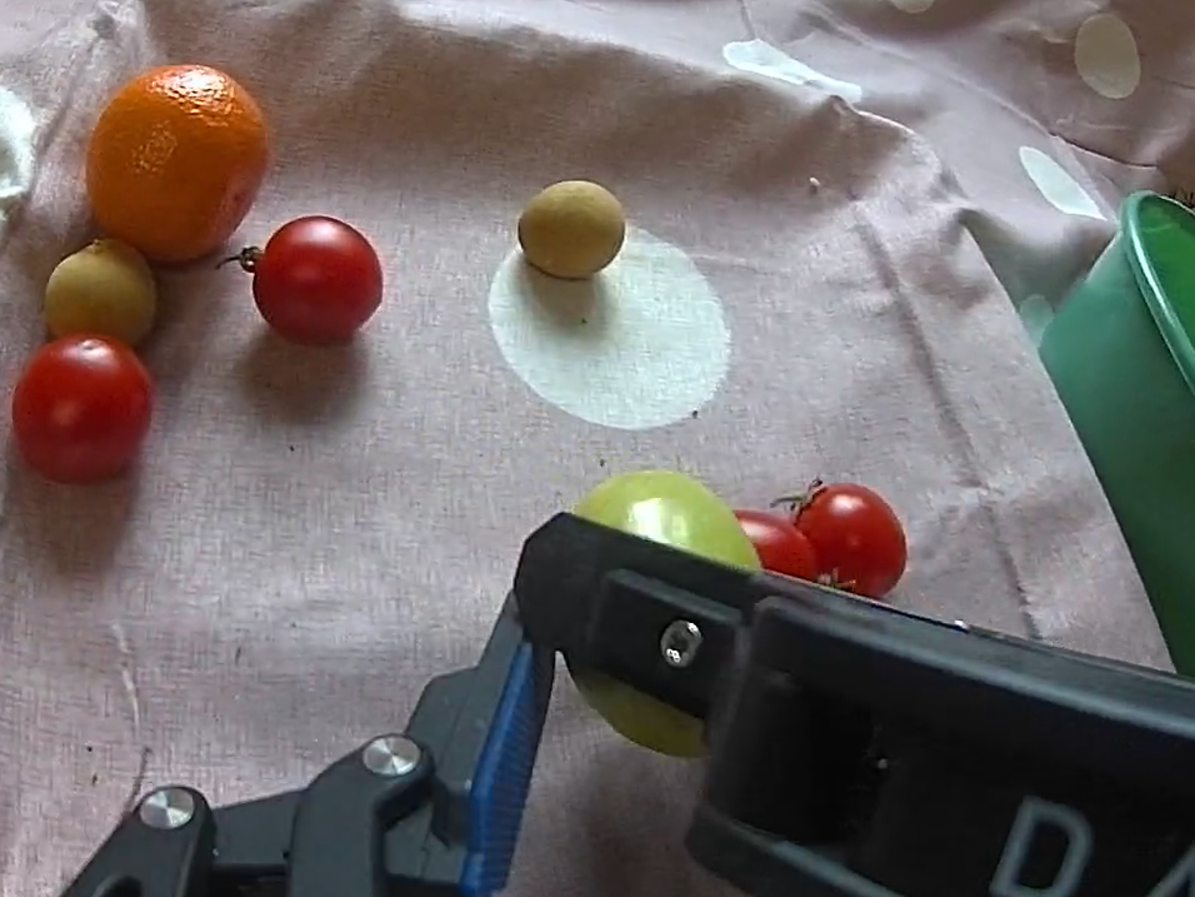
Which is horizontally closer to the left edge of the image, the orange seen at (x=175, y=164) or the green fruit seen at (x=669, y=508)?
The orange.
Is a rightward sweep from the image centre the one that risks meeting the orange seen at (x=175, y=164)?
No.
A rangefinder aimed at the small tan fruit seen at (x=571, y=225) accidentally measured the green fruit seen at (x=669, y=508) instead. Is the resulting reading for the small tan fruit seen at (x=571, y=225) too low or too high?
Too low.
